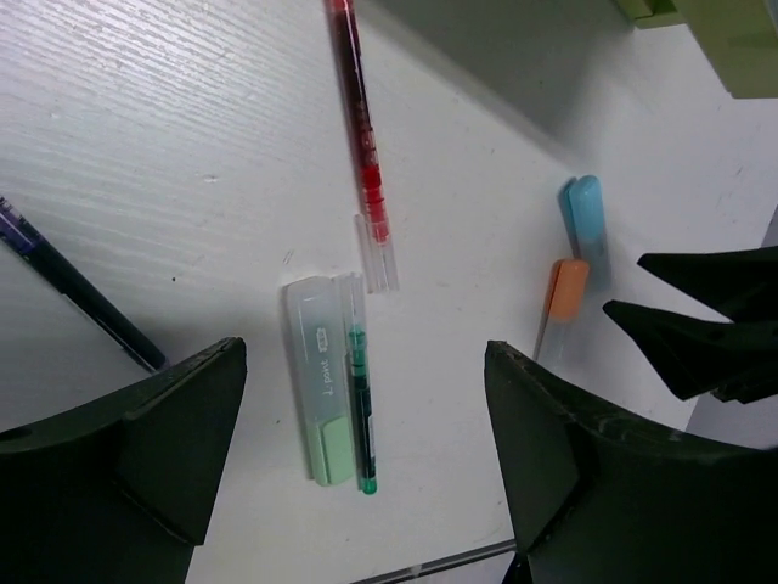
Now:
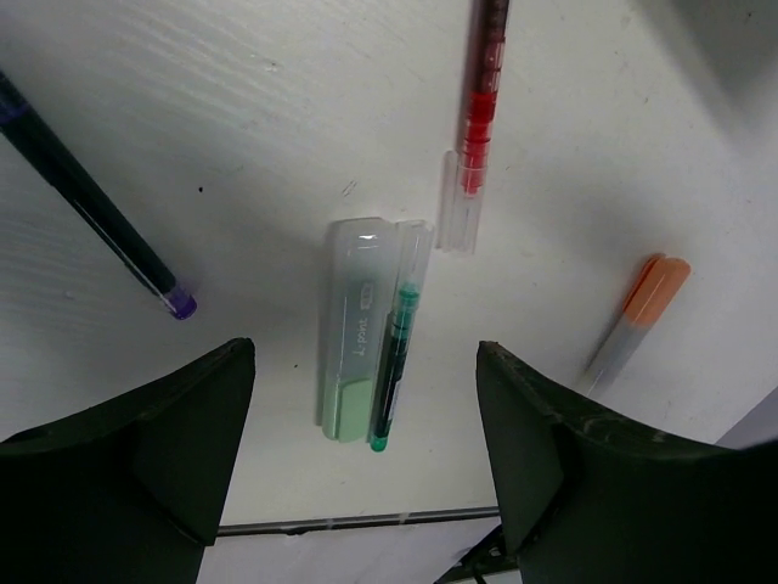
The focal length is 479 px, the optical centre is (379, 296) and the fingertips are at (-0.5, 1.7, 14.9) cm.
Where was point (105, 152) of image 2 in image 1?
[97, 263]
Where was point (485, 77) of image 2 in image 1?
[367, 156]
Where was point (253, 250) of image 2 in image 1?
[223, 321]
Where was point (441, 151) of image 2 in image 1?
[351, 215]
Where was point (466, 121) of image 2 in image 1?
[362, 189]
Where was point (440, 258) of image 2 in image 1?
[374, 301]
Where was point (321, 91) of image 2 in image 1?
[251, 190]
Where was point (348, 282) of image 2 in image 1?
[304, 331]
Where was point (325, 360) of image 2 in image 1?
[302, 408]
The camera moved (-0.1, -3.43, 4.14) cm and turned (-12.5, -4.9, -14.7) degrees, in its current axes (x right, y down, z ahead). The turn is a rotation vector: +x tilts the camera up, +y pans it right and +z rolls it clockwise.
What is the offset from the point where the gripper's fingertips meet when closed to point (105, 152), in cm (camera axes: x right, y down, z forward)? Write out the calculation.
Same point in image 1: (97, 263)
Lens distortion: small
Corrected for the turn = (97, 263) rotated by (12.5, 4.9, 14.7) degrees = (167, 92)
Parallax in x = 167 - 105 = 62 px
Pixels from centre = 167 - 379 = -212 px
Depth = (focal length * move right - pixels from centre * move ahead) / parallax = (479 * (-0.1) - (-212) * 4.14) / 62 = (-47.9 - (-877.68)) / 62 = 829.78 / 62 = 13.4 cm
Right of the camera: about -7.8 cm
Down from the camera: about -4.1 cm
Offset = (right, down, depth) - fingertips = (-7.8, -4.1, 13.4) - (-0.5, 1.7, 14.9) = (-7.3, -5.8, -1.5) cm
Would the fingertips close on that exact spot? no
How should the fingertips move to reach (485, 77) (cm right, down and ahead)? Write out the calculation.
Same point in image 1: (367, 156)
Lens distortion: small
Corrected for the turn = (367, 156) rotated by (12.5, 4.9, 14.7) degrees = (462, 40)
Parallax in y = 40 - 77 = -37 px
Pixels from centre = 40 - 296 = -256 px
Depth = (focal length * move down - pixels from centre * move ahead) / parallax = (479 * (-3.43) - (-256) * 4.14) / (-37) = (-1642.97 - (-1059.84)) / (-37) = -583.13 / (-37) = 15.8 cm
Right of the camera = (x - centre x) * depth / focal length = (485 - 379) * 15.8 / 479 = 3.5 cm
Down from the camera = (y - centre y) * depth / focal length = (77 - 296) * 15.8 / 479 = -7.2 cm
Offset = (right, down, depth) - fingertips = (3.5, -7.2, 15.8) - (-0.5, 1.7, 14.9) = (4.0, -8.9, 0.9) cm
Would the fingertips close on that exact spot? no
